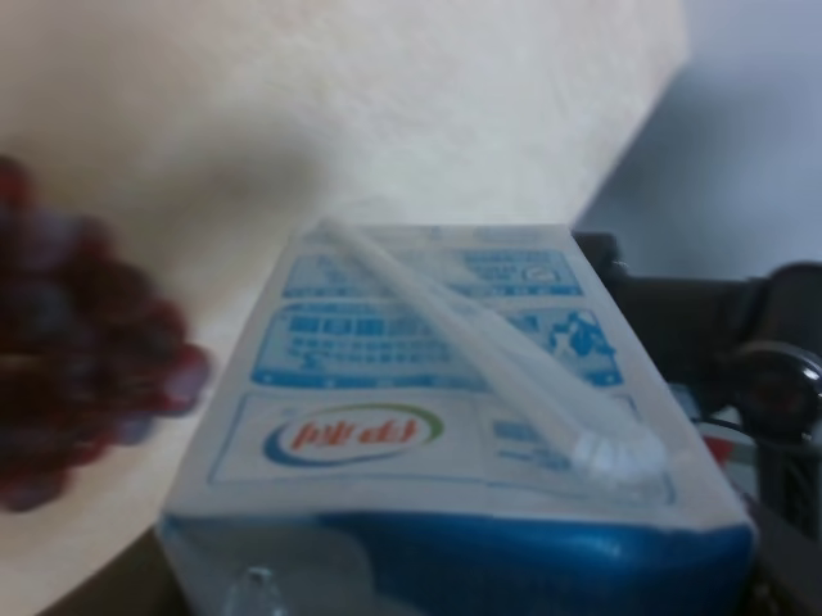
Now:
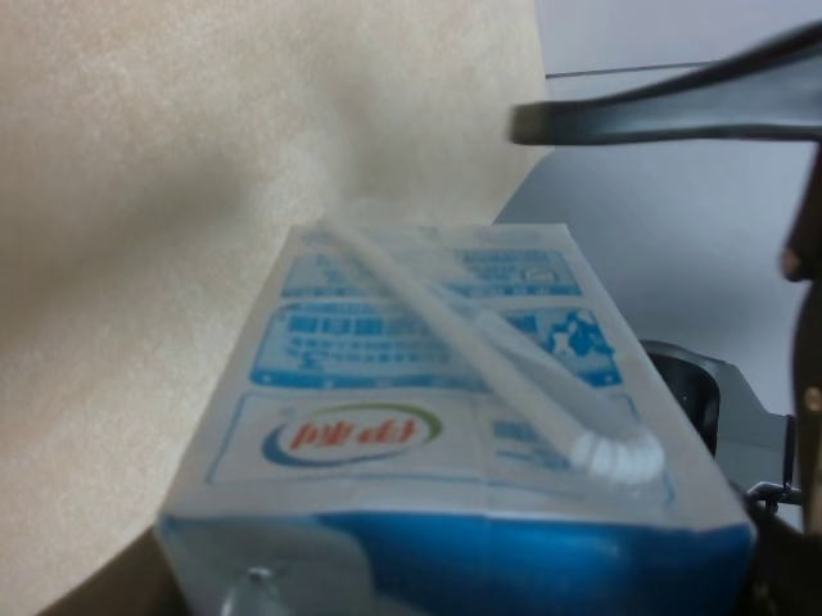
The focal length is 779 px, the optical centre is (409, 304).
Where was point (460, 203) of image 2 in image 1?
[593, 127]
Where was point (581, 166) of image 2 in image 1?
[712, 73]
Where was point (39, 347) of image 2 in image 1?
[251, 296]
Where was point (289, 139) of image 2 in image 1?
[437, 86]
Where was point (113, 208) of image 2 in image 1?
[299, 170]
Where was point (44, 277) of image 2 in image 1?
[251, 237]
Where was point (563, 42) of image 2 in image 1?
out of view
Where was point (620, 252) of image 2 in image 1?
[755, 159]
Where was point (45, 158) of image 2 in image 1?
[244, 132]
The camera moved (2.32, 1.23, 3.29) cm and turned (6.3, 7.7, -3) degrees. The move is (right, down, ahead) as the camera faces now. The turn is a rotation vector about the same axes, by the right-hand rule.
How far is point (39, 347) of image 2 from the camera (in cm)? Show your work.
Same point in image 1: (251, 296)
Lens distortion: small
Without the rotation = (251, 296) rotated by (-6.3, -7.7, 3) degrees = (136, 372)
Shift in x = 136 - 39 = 97 px
Pixels from centre = 136 - 409 = -273 px
Depth = (focal length * move right - pixels from centre * move ahead) / shift = (779 * 2.32 - (-273) * 3.29) / 97 = (1807.28 - (-898.17)) / 97 = 2705.45 / 97 = 27.9 cm
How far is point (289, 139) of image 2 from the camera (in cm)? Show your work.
Same point in image 1: (437, 86)
Lens distortion: small
Without the rotation = (437, 86) rotated by (-6.3, -7.7, 3) degrees = (342, 174)
Shift in x = 342 - 289 = 53 px
Pixels from centre = 342 - 409 = -67 px
Depth = (focal length * move right - pixels from centre * move ahead) / shift = (779 * 2.32 - (-67) * 3.29) / 53 = (1807.28 - (-220.43)) / 53 = 2027.71 / 53 = 38.3 cm
